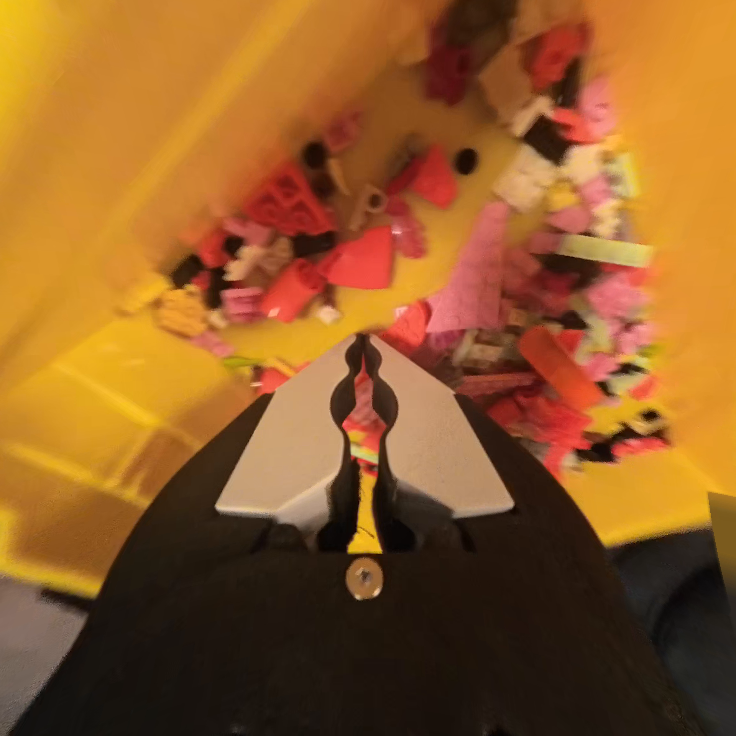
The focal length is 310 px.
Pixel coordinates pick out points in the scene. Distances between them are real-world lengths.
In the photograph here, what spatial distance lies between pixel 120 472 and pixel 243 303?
77 mm

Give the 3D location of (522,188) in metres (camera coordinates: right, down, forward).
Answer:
(0.056, -0.066, 0.113)

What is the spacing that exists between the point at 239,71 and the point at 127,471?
0.399 ft

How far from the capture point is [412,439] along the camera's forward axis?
0.08m

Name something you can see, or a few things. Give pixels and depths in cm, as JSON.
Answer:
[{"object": "yellow bin", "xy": [119, 167], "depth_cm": 4.3}]

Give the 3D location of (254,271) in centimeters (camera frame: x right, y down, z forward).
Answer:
(-4.8, -4.1, 13.2)

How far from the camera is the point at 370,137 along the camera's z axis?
0.10 metres

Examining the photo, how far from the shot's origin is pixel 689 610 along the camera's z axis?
32.7 centimetres

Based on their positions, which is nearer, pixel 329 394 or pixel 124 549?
pixel 124 549

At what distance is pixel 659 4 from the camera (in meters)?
0.07

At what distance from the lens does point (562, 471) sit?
0.741ft

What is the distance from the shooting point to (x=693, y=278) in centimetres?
10.9

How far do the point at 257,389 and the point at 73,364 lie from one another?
0.08m

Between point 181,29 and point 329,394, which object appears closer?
point 181,29

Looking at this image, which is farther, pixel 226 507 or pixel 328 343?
pixel 328 343

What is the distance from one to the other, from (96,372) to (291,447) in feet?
0.29

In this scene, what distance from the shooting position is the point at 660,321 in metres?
0.14

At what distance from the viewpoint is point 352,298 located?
14.2cm
